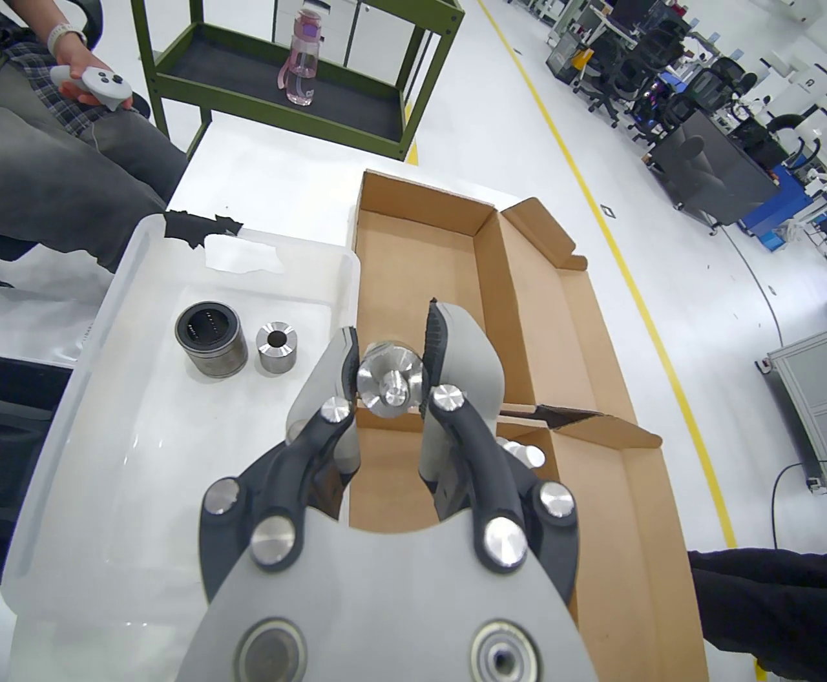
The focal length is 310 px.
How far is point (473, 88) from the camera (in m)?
2.336
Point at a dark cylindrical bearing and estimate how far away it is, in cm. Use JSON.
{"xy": [208, 330], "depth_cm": 30.0}
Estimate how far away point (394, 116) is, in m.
0.985
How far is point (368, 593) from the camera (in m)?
0.051
